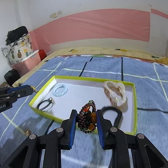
point-to-point distance the spot at pixel <150, 82>–the pink box at <27, 61>: 1484 millimetres
the spot at pixel <45, 92> depth (from camera): 289 millimetres
the pink box at <27, 61> depth from viewpoint: 1177 millimetres
proximity winner the spot at pixel <14, 138> vs the spot at pixel <150, 82>: The spot at pixel <14, 138>
the spot at pixel <74, 66> distance from lens: 410 millimetres
